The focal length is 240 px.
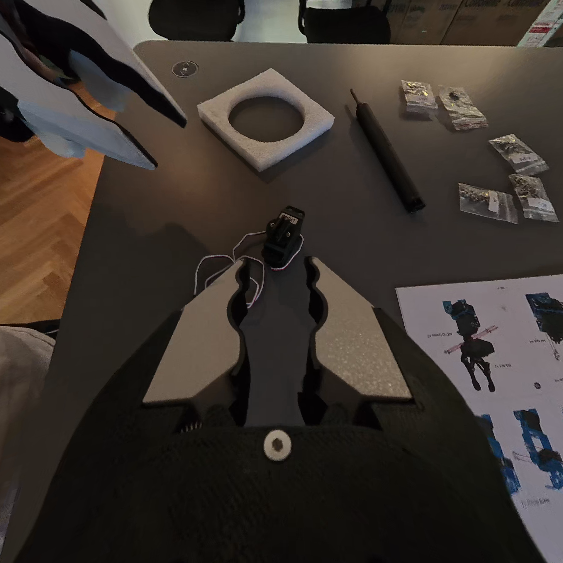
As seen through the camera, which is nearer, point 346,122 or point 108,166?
point 108,166

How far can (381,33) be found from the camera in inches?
56.61

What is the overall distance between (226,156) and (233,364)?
0.869ft

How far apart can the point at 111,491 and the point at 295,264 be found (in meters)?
0.20

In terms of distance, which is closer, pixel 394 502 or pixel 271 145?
pixel 394 502

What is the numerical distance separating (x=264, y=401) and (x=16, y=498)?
0.18 meters

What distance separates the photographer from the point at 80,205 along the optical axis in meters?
1.45

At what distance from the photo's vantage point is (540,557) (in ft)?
0.13

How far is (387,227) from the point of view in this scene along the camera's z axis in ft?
0.81

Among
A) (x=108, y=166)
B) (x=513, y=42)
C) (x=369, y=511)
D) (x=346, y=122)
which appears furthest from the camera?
(x=513, y=42)

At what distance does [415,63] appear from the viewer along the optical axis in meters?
0.34

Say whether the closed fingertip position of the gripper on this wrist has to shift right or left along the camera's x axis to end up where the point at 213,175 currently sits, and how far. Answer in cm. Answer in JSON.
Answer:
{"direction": "left", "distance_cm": 7.4}

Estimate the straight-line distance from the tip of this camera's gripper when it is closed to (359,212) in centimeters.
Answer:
14.3

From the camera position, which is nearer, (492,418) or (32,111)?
(32,111)

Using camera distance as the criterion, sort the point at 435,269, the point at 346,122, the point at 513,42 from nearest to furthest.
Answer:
the point at 435,269, the point at 346,122, the point at 513,42

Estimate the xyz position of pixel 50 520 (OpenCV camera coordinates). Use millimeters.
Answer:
(-43, 44, 44)

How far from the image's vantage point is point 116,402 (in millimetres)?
62

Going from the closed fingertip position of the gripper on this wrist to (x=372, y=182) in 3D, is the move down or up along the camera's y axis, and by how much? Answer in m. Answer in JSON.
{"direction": "up", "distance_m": 0.098}

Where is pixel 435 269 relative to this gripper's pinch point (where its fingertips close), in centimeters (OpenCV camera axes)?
(15.3, 0.1, 7.9)

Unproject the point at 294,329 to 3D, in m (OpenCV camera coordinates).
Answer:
(0.012, 0.042, 0.208)

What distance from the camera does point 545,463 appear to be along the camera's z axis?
0.589ft

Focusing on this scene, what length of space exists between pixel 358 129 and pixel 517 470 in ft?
1.18

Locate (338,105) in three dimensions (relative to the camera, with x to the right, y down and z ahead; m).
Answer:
(0.074, -0.228, 0.306)

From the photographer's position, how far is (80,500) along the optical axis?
0.05m

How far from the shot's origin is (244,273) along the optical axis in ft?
0.42

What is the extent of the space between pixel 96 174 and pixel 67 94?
6.125 feet

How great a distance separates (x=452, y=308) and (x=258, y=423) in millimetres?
199
